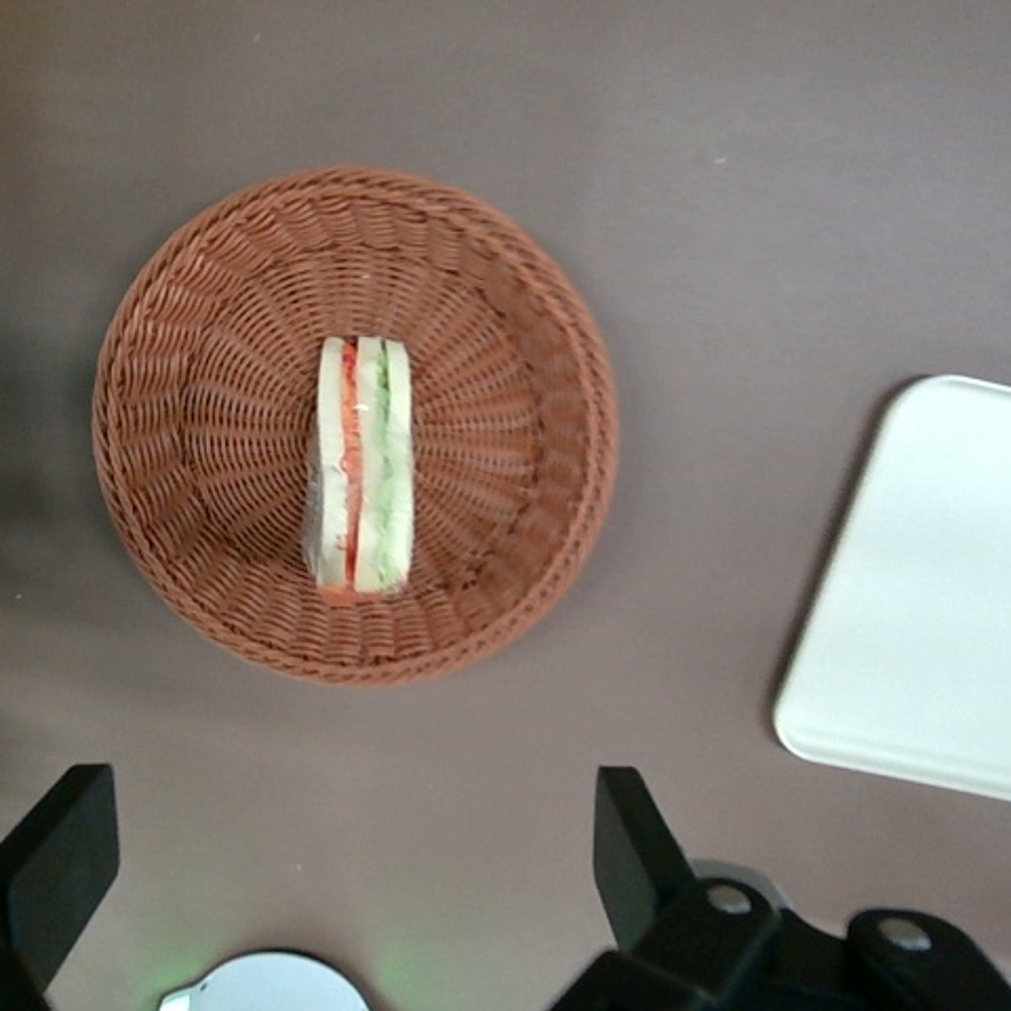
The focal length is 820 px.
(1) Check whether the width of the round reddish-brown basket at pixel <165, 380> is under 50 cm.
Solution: Yes.
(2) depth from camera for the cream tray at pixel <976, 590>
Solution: Around 52.2 cm.
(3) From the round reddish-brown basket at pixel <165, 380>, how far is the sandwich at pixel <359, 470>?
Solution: Around 14.3 cm.
